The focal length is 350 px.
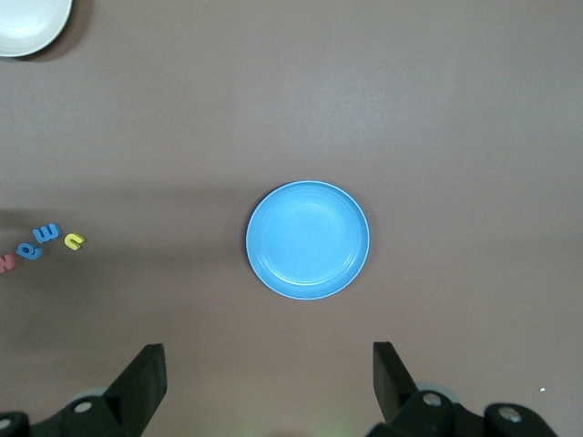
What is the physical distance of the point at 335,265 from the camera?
0.588 meters

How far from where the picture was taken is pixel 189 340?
0.616 metres

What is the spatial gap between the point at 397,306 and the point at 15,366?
0.678 metres

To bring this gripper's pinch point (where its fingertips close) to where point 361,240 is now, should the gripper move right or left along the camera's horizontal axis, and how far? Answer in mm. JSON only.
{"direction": "right", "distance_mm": 121}

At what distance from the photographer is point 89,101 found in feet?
1.726

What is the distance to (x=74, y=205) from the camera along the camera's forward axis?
0.558 m

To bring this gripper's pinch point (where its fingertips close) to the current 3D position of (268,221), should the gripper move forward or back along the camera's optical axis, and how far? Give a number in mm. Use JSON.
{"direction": "forward", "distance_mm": 406}

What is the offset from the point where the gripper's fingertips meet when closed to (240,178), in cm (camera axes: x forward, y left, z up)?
(39.7, 7.3, 12.5)

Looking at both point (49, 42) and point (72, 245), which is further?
point (72, 245)

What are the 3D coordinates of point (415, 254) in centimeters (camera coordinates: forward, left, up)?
(60.0, -20.8, -5.9)

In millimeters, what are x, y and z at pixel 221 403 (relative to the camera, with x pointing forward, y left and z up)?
(646, 132, -339)

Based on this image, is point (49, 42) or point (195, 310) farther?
point (195, 310)

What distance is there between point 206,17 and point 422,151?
1.265 ft

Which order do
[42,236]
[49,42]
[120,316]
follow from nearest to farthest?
[49,42], [42,236], [120,316]

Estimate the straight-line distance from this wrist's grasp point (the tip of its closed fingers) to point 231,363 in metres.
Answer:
0.516

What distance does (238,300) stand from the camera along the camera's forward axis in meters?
0.605

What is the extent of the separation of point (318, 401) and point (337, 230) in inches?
12.98

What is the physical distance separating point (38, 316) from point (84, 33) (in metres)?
0.463

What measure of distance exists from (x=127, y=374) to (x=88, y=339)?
59.0cm

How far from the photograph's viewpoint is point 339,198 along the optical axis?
1.849 ft

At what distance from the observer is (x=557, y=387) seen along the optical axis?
2.197ft

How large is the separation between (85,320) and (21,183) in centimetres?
24.5

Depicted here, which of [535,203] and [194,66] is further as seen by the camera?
[535,203]

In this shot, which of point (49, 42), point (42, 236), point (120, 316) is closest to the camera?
point (49, 42)

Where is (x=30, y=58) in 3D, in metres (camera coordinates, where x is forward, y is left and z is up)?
(0.510, 0.384, 0.236)

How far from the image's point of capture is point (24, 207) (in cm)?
55.5

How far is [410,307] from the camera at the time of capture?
621mm
